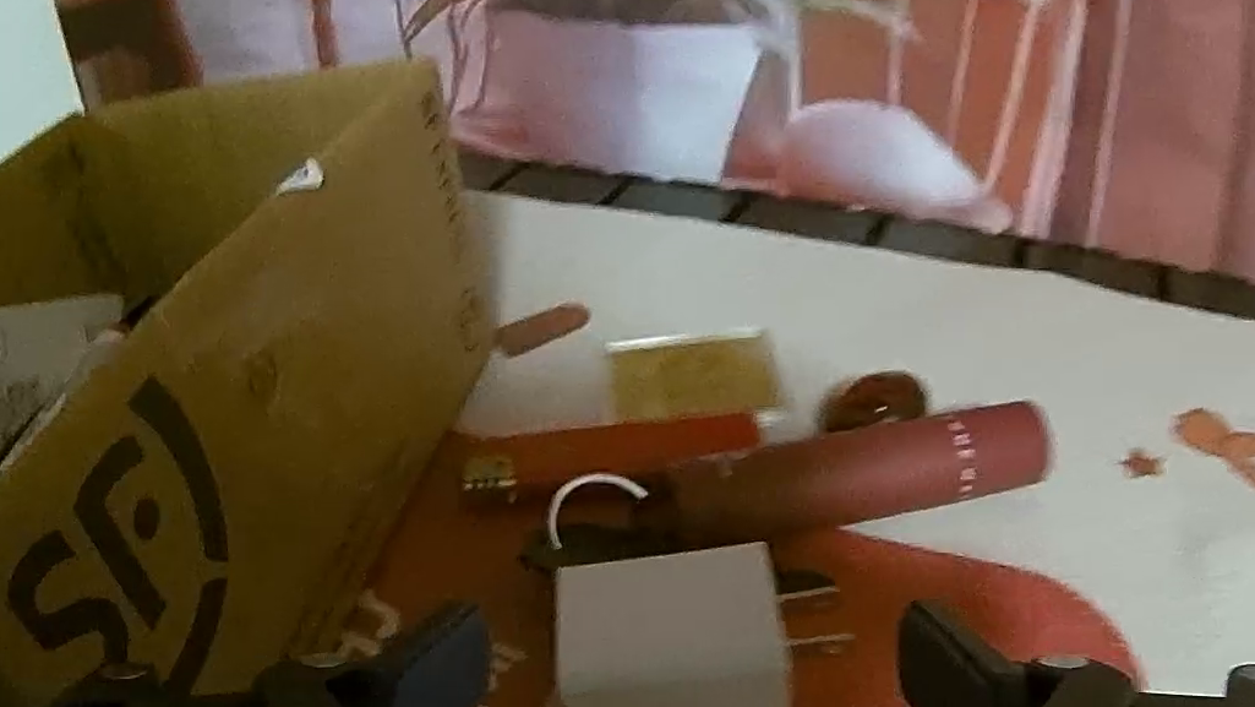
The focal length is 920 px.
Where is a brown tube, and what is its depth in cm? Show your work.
Location: (951, 458)
Edges: (645, 515), (1048, 440)
Span in pixels = √((1048 - 645)² + (515 - 440)²) = 410 px
Real span ≈ 10.6 cm
Depth = focal length · real span / span in pixels = 920 · 10.6 / 410 = 23.8 cm
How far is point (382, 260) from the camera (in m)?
0.216
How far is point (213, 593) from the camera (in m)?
0.156
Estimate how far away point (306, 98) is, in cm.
25.2
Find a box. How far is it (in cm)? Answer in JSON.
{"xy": [196, 518], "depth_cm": 15.1}
